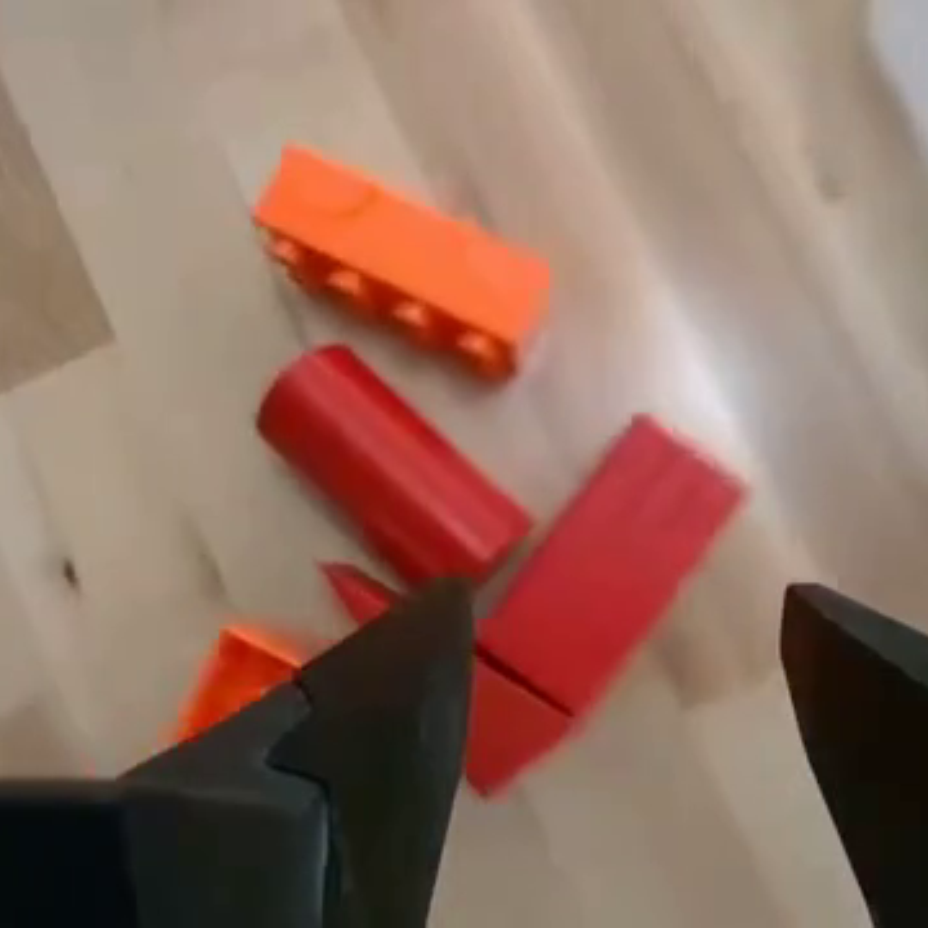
<question>Relative to the gripper, where exactly is the orange block at (362, 243): left/right, above/below, ahead/behind?
(A) 2.1 in right; 1.5 in down; 3.5 in forward
(B) 2.1 in right; 1.5 in up; 3.5 in forward
(C) 2.1 in left; 1.5 in up; 3.5 in forward
(D) 2.1 in left; 1.5 in down; 3.5 in forward</question>
<answer>(C) 2.1 in left; 1.5 in up; 3.5 in forward</answer>
<question>Please find the distance between the smooth red block at (442, 524) and the gripper's fingertips.
(A) 12.2 in
(B) 3.1 in
(C) 24.2 in
(D) 6.1 in</question>
<answer>(B) 3.1 in</answer>
